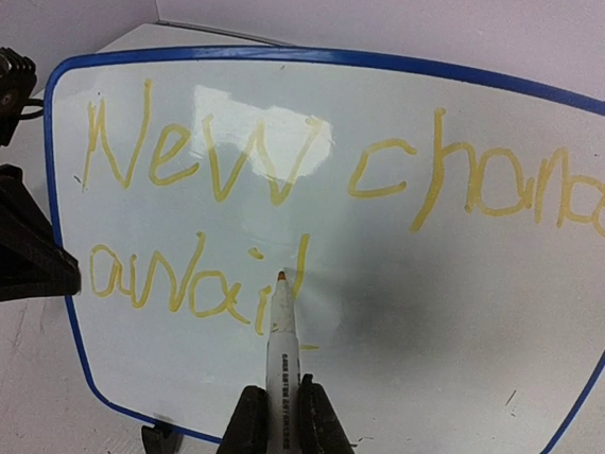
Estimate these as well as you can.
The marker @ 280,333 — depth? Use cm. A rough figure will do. roughly 11 centimetres
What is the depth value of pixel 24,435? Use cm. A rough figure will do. roughly 20 centimetres
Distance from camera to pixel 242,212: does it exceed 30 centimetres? no
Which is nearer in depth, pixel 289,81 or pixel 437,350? pixel 289,81
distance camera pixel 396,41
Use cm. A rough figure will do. roughly 46 centimetres
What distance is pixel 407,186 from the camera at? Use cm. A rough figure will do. roughly 13 centimetres
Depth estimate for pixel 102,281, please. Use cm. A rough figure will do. roughly 16 centimetres
